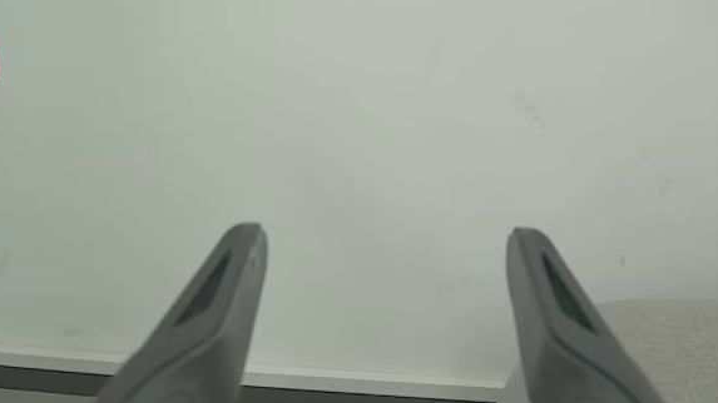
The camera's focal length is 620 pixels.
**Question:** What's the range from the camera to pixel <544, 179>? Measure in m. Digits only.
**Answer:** 0.675

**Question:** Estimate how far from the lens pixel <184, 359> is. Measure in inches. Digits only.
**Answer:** 3.2

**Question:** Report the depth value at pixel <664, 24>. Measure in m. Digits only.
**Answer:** 0.598

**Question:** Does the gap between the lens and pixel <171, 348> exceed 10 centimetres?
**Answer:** No

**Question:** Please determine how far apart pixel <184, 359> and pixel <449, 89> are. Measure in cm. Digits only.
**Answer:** 59.8

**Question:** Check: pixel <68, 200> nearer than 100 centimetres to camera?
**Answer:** Yes

